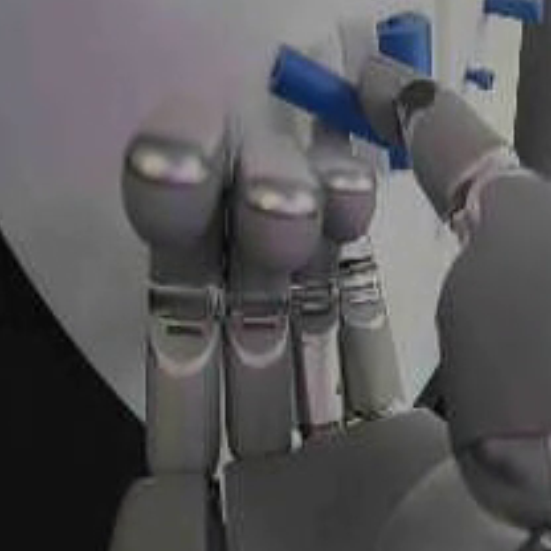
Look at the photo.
(1) By how much does the camera's distance to the spot at pixel x=525, y=101 exceed its distance to the spot at pixel x=396, y=260? Measure in inches. Tell me briefly.
Solution: I'd say 3.2 in.
(2) By how much does the camera's distance to the spot at pixel x=539, y=75 exceed its distance to the spot at pixel x=131, y=242? Measure in inches. Tell me briefly.
Solution: I'd say 7.6 in.
(3) Give an estimate of the distance between the spot at pixel x=223, y=75 and the spot at pixel x=525, y=101. Measure in inches. Tell me briefly.
Solution: Straight line: 14.9 in.
(4) what is distance of the spot at pixel x=237, y=64 to the camera
Measure in inches. Tell me briefly.
Solution: Looks like 4.9 in.
(5) Please tell me the depth of the spot at pixel x=223, y=75 as seen from the camera. Measure in inches. Tell me briefly.
Solution: The camera is 4.9 in from the spot at pixel x=223, y=75.
(6) Find the distance between the spot at pixel x=94, y=120 and the camera. Measure in inches. Tell me briefly.
Solution: Estimated at 4.2 in.
(7) what is distance between the spot at pixel x=396, y=260 and the spot at pixel x=94, y=120
Measure in inches. Tell me briefly.
Solution: They're about 7.7 in apart.
